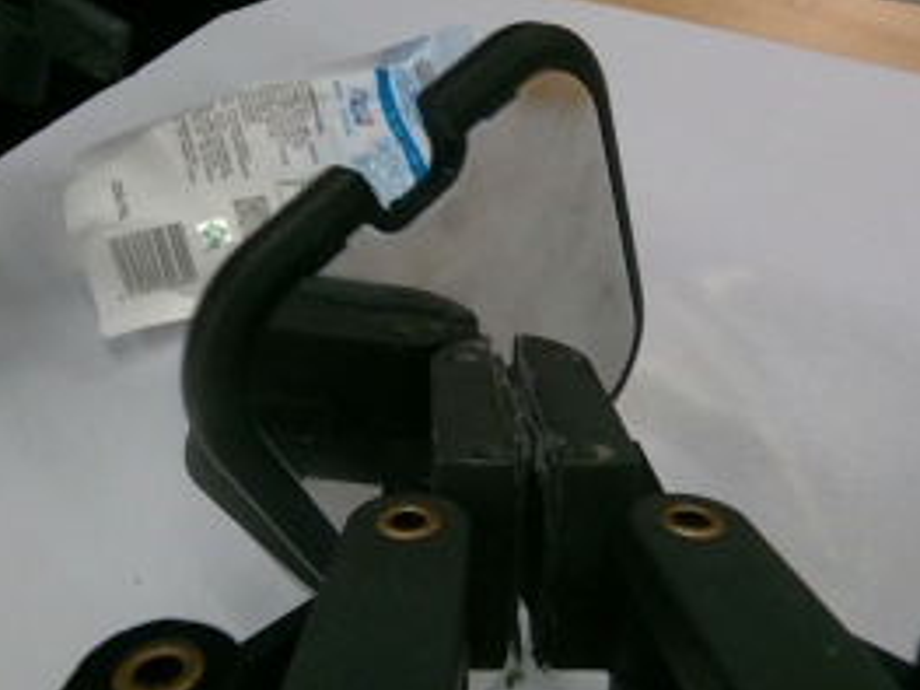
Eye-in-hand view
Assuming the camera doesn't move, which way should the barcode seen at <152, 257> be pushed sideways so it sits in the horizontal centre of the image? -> right
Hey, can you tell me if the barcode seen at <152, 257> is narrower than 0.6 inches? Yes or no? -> no
